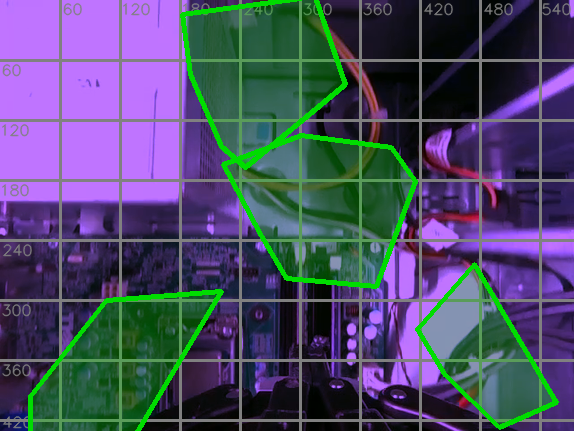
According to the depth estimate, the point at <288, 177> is 241mm from the camera.
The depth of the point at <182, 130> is 88mm.
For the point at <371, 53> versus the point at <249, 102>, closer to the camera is the point at <371, 53>.
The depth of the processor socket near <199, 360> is 218mm.
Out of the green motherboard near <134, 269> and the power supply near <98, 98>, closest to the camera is the power supply.
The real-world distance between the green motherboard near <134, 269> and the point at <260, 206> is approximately 90mm.
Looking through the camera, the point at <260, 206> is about 239mm away.
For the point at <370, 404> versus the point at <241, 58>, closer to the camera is the point at <370, 404>.
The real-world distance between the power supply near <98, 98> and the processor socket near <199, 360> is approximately 175mm.
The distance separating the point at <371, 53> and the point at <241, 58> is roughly 77mm.
